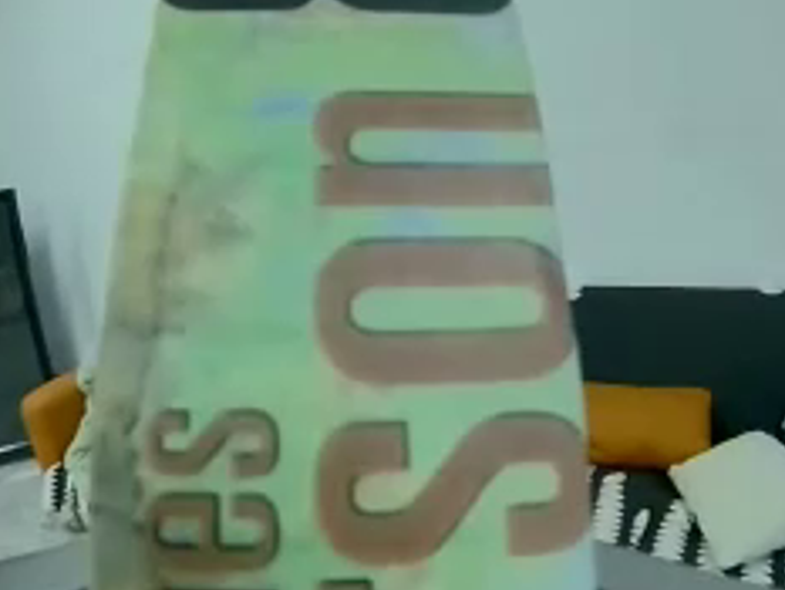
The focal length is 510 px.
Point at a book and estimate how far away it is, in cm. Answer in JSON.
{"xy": [355, 271], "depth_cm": 6.6}
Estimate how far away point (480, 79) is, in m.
0.075
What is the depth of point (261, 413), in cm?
6.0
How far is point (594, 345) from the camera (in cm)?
95.2
